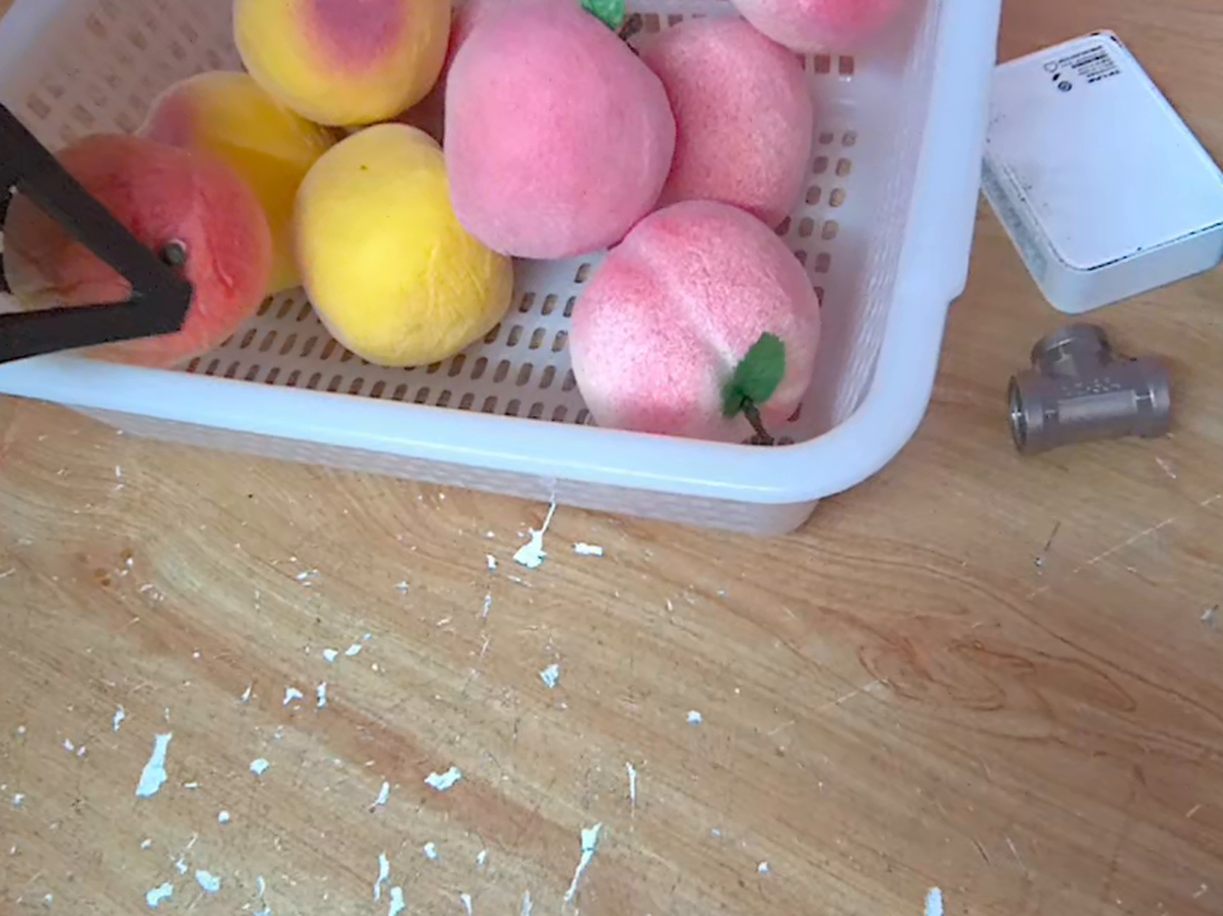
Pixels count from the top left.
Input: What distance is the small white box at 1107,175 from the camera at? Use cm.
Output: 37.3 cm
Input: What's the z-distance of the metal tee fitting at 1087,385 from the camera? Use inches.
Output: 13.0 in
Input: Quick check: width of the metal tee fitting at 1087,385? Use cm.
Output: 3.7 cm
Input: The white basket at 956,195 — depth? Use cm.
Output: 27.6 cm
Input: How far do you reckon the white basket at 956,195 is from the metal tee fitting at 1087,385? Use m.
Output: 0.090 m
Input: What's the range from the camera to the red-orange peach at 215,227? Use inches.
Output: 12.3 in
